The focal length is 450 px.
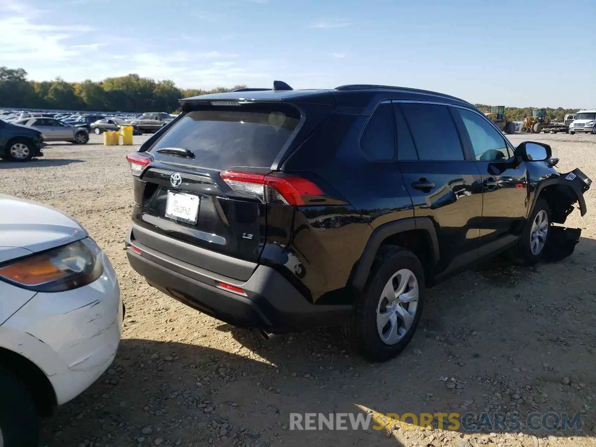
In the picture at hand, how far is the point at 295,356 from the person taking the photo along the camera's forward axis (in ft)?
10.8

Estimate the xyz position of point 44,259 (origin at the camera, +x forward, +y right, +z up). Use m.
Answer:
(2.04, -1.14, -0.16)

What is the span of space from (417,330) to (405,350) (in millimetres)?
338

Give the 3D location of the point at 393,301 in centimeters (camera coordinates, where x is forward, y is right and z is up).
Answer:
(317, 67, -55)

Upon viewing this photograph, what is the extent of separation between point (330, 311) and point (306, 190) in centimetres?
77

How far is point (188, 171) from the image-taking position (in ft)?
9.09

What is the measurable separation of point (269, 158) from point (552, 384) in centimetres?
237

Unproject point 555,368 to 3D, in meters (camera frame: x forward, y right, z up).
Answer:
(3.16, 1.80, -1.02)

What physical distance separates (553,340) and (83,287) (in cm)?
339

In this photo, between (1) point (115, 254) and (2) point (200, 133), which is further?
(1) point (115, 254)

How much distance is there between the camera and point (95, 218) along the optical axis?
6.95 metres

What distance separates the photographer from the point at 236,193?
253 centimetres

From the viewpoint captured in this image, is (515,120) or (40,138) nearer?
(40,138)

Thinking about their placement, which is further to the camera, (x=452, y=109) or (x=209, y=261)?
(x=452, y=109)

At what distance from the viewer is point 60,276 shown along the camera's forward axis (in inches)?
81.7

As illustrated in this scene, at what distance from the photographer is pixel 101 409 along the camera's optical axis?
2.67m

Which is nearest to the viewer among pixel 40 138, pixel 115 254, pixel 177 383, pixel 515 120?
pixel 177 383

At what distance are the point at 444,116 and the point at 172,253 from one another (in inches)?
97.8

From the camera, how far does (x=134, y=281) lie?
14.8ft

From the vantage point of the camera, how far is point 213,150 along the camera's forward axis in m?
2.84

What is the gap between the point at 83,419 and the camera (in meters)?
2.57

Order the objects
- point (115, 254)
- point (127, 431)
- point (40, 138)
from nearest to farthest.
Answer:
point (127, 431) → point (115, 254) → point (40, 138)

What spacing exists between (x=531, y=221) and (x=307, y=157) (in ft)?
11.3
